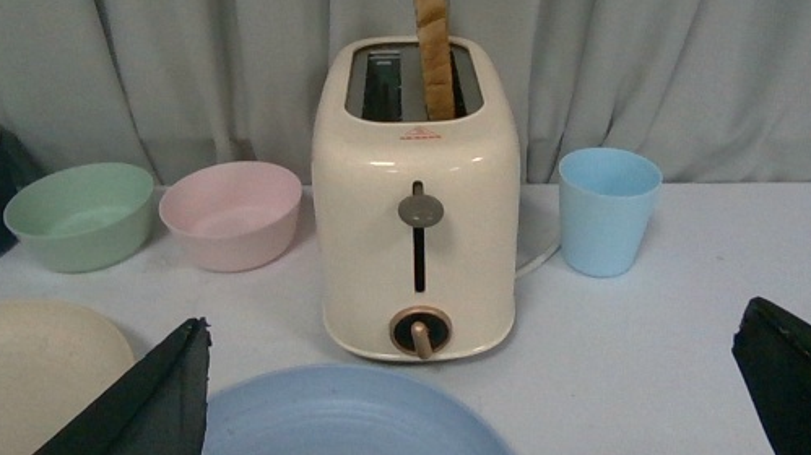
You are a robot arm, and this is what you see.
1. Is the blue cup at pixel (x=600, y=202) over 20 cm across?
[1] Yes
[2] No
2
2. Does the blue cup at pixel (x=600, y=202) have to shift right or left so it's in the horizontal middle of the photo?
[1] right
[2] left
2
